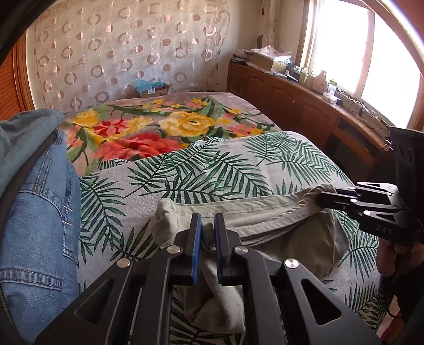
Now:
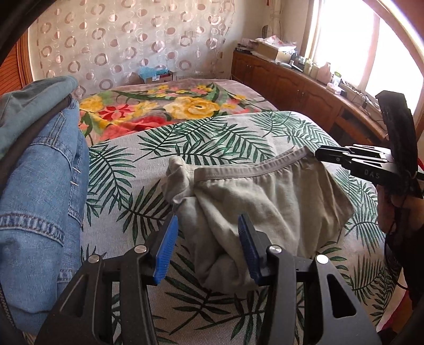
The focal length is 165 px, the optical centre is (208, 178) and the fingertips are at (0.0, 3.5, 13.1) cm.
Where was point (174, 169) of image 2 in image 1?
[162, 215]
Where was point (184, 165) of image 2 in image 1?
[173, 207]
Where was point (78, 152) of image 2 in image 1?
[68, 188]
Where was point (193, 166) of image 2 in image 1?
[182, 206]
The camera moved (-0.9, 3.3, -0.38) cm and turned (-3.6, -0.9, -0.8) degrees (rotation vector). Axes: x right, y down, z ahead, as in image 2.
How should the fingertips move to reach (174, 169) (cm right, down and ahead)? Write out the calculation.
In image 1: (162, 215)
Lens distortion: small
Without the rotation = (162, 215) rotated by (3.6, 0.9, 0.8) degrees = (165, 204)
Disparity in y = 204 - 169 = 35 px
Pixels from centre = 204 - 178 = 26 px
Depth = (focal length * move down - pixels from centre * move ahead) / disparity = (165 * 3.3 - 26 * (-0.38)) / 35 = (544.5 - (-9.88)) / 35 = 554.38 / 35 = 15.8 cm
Right of the camera = (x - centre x) * depth / focal length = (174 - 208) * 15.8 / 165 = -3.3 cm
Down from the camera = (y - centre y) * depth / focal length = (169 - 178) * 15.8 / 165 = -0.9 cm
From the fingertips = (right, down, depth) - fingertips = (-3.3, -0.9, 15.8) - (0.0, 3.5, 13.1) = (-3.3, -4.4, 2.7) cm
Is that point where the fingertips would close? no
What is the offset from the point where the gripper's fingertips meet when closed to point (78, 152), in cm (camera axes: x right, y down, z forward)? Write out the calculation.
In image 1: (68, 188)
Lens distortion: too large to triangulate
Depth: about 15.4 cm
Right of the camera: about -15.9 cm
Down from the camera: about -3.3 cm
From the fingertips = (right, down, depth) - fingertips = (-15.9, -3.3, 15.4) - (0.0, 3.5, 13.1) = (-15.9, -6.8, 2.3) cm
Is that point where the fingertips would close? no
